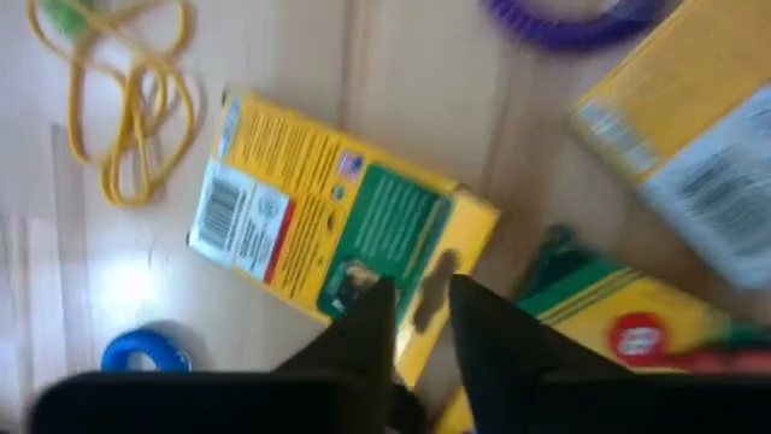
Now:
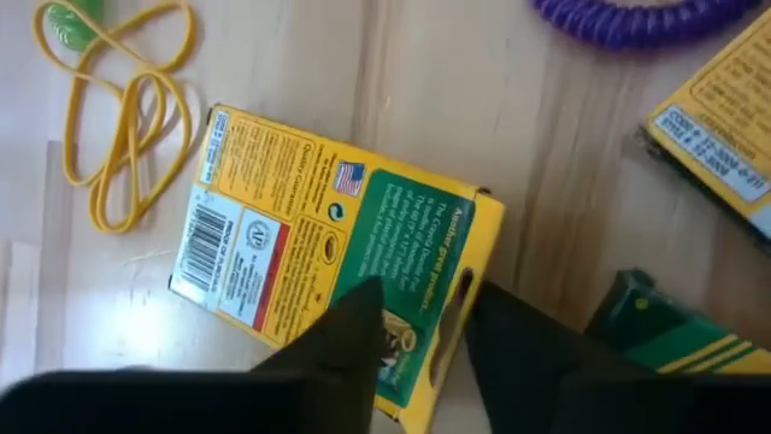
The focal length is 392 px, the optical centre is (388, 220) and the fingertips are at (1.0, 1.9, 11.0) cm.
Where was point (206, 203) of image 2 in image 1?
[221, 175]
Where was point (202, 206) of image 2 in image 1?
[218, 178]
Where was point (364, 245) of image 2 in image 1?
[360, 222]
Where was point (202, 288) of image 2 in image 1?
[218, 248]
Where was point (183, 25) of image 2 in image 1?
[177, 18]
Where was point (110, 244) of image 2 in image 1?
[125, 216]
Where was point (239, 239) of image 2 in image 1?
[251, 208]
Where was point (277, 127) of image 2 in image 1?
[287, 115]
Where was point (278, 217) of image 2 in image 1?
[287, 193]
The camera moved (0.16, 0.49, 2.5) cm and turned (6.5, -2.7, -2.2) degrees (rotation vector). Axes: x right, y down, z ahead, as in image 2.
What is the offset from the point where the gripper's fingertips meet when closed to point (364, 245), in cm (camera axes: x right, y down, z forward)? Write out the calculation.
In image 1: (360, 222)
Lens distortion: small, but the point shifts too little to triangulate reliably
Estimated depth: about 10.1 cm
Right of the camera = (x - centre x) * depth / focal length = (364 - 388) * 10.1 / 392 = -0.6 cm
Down from the camera = (y - centre y) * depth / focal length = (245 - 220) * 10.1 / 392 = 0.6 cm
From the fingertips = (right, down, depth) - fingertips = (-0.6, 0.6, 10.1) - (1.0, 1.9, 11.0) = (-1.6, -1.3, -0.9) cm
Between the fingers? maybe
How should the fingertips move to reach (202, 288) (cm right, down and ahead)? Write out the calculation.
In image 1: (218, 248)
Lens distortion: small
Without the rotation = (218, 248) rotated by (-6.5, 2.7, 2.2) degrees = (236, 286)
Disparity in x = 236 - 202 = 34 px
Pixels from centre = 236 - 388 = -152 px
Depth = (focal length * move right - pixels from centre * move ahead) / disparity = (392 * 0.16 - (-152) * 2.5) / 34 = (62.72 - (-380)) / 34 = 442.72 / 34 = 13.0 cm
Right of the camera = (x - centre x) * depth / focal length = (202 - 388) * 13.0 / 392 = -6.2 cm
Down from the camera = (y - centre y) * depth / focal length = (288 - 220) * 13.0 / 392 = 2.3 cm
From the fingertips = (right, down, depth) - fingertips = (-6.2, 2.3, 13.0) - (1.0, 1.9, 11.0) = (-7.2, 0.4, 2.0) cm
Between the fingers? no
